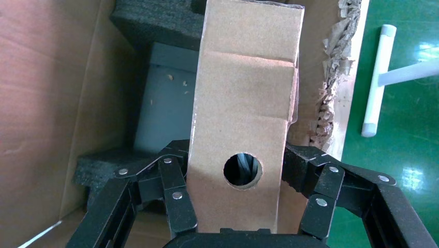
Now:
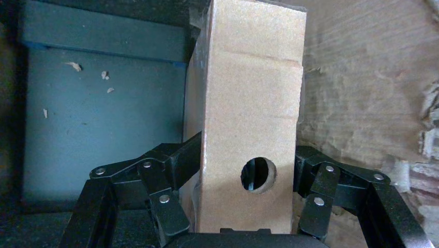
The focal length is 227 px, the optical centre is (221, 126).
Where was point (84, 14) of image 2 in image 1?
[179, 48]
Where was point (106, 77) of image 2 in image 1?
[185, 84]
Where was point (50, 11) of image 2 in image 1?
[163, 47]
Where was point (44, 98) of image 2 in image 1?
[151, 93]
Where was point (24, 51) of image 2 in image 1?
[147, 67]
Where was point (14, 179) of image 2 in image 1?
[130, 135]
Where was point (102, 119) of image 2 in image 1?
[179, 109]
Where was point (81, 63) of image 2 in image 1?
[173, 75]
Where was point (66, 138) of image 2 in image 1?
[158, 117]
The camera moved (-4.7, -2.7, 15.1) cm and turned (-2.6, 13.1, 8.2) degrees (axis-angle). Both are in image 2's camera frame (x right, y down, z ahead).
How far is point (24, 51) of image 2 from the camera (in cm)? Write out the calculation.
In image 1: (147, 67)
Lens distortion: small
With the camera's turn undone = (147, 67) rotated by (2.6, -13.1, -8.2) degrees = (73, 65)
Parallax in x = 73 − 24 = 49 px
Pixels from centre = 73 − 221 = -148 px
Depth = (focal length × move right − pixels from centre × move ahead) ÷ parallax = (227 × (-4.7) − (-148) × 15.1) ÷ 49 = (-1066.9 − (-2234.8)) ÷ 49 = 1167.9 ÷ 49 = 23.8 cm
